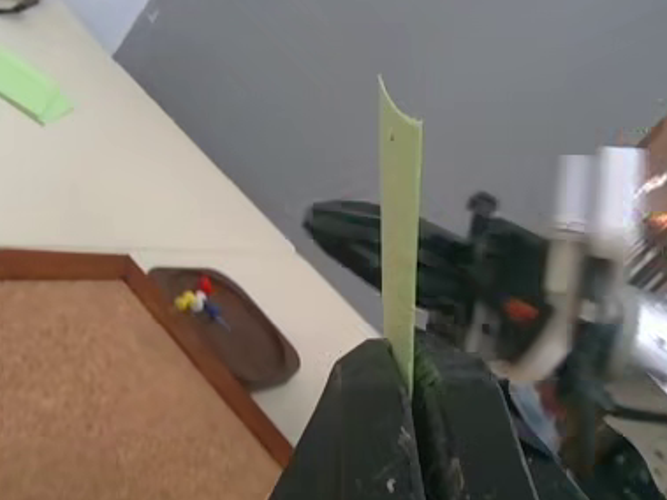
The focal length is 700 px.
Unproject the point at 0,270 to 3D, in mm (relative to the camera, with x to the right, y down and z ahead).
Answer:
(-137, 9, 284)

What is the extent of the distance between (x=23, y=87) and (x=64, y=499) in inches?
15.23

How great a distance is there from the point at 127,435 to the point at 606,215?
0.624 feet

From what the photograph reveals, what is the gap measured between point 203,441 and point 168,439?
1.9cm

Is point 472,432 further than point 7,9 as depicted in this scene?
No

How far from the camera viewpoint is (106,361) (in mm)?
285

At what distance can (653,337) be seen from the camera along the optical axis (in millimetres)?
282

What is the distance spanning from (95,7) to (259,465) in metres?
0.73

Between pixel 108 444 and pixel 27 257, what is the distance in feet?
0.34

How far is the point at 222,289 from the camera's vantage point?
0.43 m

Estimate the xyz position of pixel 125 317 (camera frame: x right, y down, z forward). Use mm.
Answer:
(-97, 32, 323)

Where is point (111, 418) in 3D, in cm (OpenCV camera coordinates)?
(-8.4, 6.4, 25.9)

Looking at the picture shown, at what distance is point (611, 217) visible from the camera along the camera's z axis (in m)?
0.23

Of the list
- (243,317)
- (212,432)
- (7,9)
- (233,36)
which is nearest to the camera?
(212,432)

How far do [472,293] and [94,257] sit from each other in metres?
0.18

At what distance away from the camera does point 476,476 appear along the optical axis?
2.44 inches

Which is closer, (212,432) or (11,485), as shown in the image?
(11,485)

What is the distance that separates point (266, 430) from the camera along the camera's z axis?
1.062 feet

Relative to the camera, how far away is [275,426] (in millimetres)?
330

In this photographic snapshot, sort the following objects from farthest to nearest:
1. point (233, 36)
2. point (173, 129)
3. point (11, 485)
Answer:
point (233, 36) > point (173, 129) > point (11, 485)

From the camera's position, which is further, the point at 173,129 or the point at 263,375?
the point at 173,129

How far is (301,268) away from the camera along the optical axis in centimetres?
61.8

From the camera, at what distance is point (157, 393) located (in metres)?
0.29
